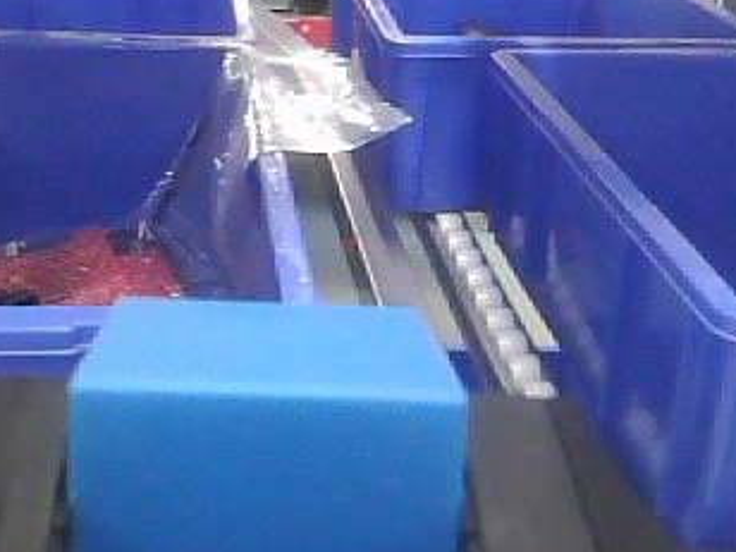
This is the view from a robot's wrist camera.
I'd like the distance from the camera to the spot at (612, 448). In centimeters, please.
77.7 centimeters
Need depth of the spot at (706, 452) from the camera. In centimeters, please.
65.4 centimeters
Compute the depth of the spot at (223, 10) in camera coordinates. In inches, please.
52.1 inches
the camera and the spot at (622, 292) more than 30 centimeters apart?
Yes
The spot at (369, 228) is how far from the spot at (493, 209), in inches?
5.2 inches
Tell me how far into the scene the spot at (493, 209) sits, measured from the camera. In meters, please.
1.064 meters
